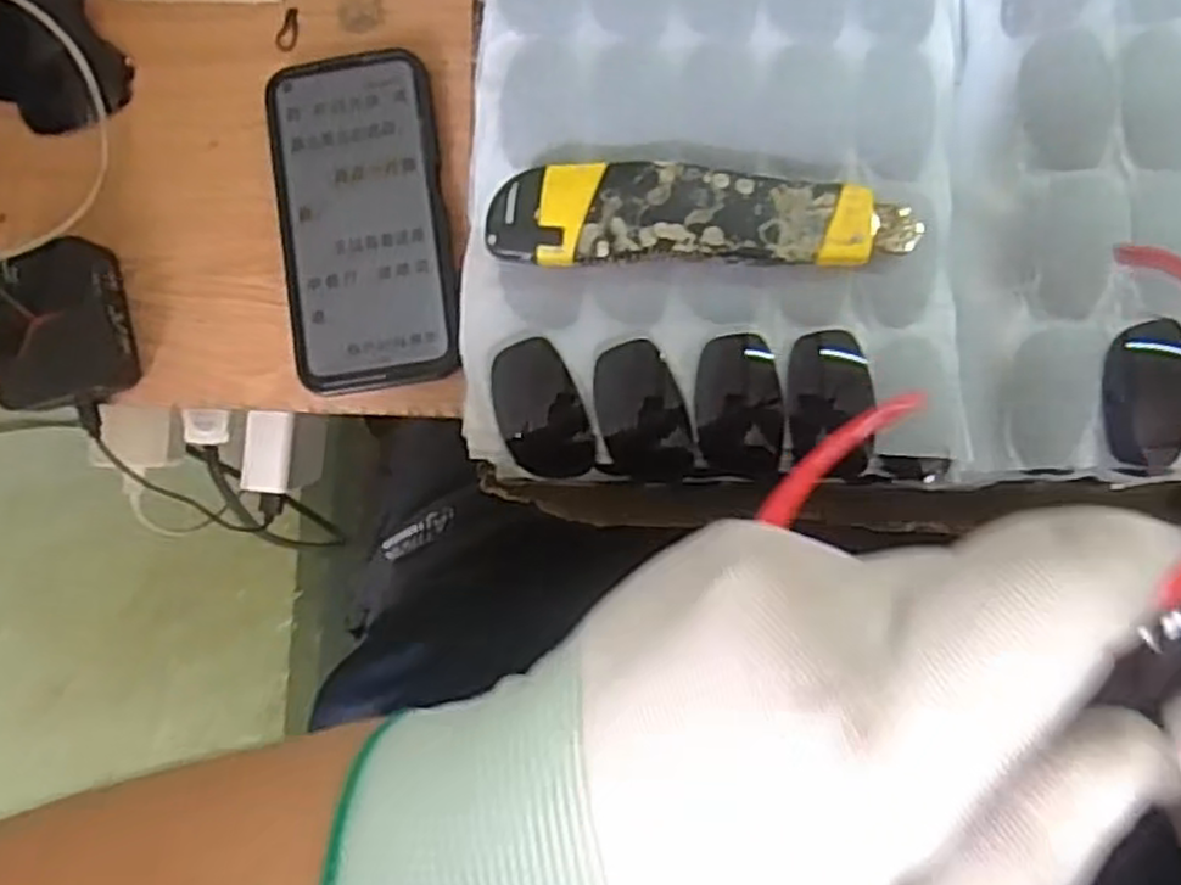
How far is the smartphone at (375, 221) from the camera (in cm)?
45.2
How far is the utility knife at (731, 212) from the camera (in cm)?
34.7
